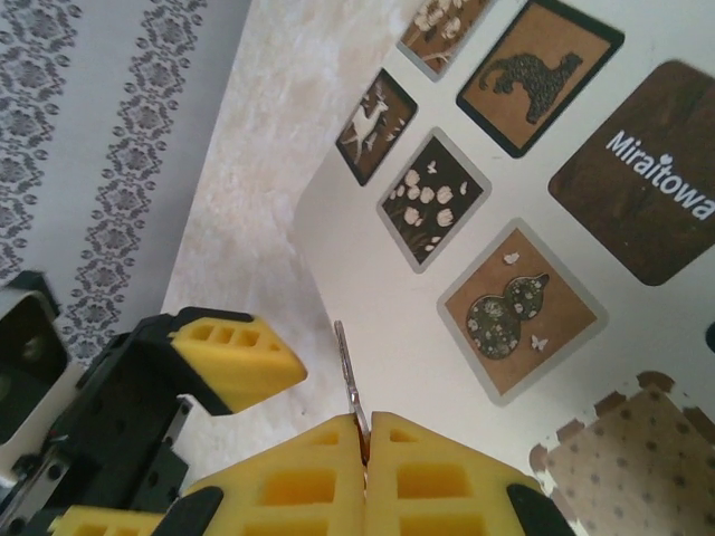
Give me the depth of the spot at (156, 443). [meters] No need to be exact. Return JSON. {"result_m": 0.21}
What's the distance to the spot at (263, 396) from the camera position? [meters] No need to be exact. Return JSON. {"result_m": 0.22}
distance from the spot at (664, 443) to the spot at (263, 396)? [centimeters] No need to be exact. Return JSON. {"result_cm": 17}
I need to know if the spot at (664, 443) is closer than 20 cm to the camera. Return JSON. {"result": true}
